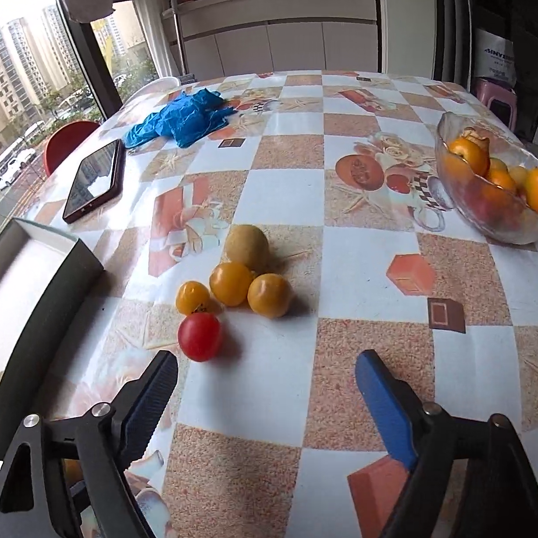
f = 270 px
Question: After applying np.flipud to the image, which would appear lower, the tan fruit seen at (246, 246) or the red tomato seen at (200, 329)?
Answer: The tan fruit.

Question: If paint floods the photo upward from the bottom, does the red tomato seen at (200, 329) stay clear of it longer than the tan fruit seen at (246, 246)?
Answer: No.

